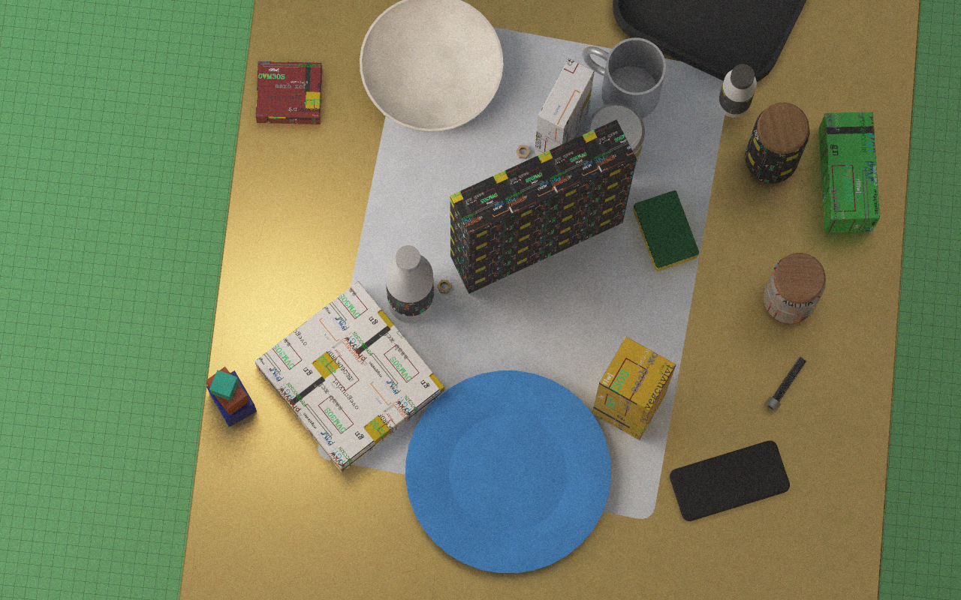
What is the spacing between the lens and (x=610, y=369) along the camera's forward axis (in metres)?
3.52

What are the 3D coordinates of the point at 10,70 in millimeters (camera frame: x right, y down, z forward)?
(-737, -361, 4534)

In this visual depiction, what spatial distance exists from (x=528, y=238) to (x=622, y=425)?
276 mm

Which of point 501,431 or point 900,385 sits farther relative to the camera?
point 900,385

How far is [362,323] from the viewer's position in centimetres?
369.5

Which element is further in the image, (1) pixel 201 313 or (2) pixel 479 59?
(1) pixel 201 313

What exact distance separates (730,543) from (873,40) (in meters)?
0.70

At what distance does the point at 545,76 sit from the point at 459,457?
52.4 centimetres

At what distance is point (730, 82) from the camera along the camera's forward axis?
3707 millimetres

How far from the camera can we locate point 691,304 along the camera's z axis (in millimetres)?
3742

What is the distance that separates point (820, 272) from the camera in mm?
3631

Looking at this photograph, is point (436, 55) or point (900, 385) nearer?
point (436, 55)

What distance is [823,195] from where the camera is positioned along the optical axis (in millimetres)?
3763

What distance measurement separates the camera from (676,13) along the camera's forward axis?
383.0cm

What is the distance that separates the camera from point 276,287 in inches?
147.36

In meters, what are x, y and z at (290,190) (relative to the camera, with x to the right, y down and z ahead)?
(-0.248, -0.144, 3.773)

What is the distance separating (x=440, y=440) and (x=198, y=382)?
0.83 m
